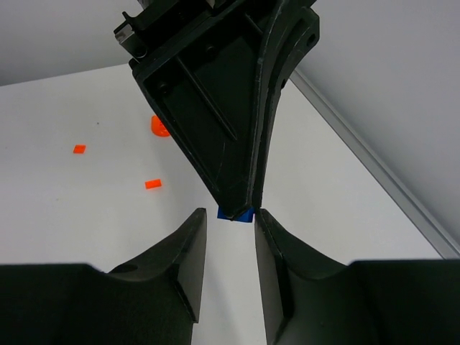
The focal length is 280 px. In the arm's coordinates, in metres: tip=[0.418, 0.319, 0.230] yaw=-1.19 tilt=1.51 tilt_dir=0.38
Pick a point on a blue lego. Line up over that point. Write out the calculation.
Blue lego: pixel (246, 217)
Where the gripper would land: (229, 217)
Offset right in the image ≈ 0.007 m
Offset up in the image ≈ -0.007 m
Image right, in the arm's axes = (cos(yaw), sin(yaw)) = (cos(-1.19), sin(-1.19)) = (0.372, -0.928)
Image up, in the arm's axes = (-sin(yaw), cos(yaw)) = (0.928, 0.372)
Move = offset right × image right + offset up × image up = 0.007 × (0.372, -0.928) + (-0.007) × (0.928, 0.372) = (-0.004, -0.009) m
Target = tip + move = (0.418, 0.319) + (-0.004, -0.009) = (0.414, 0.310) m
Length of the move = √((-0.004)² + (-0.009)²) = 0.010 m
Lined up to begin with (within 0.02 m)? 0.010 < 0.02, so yes
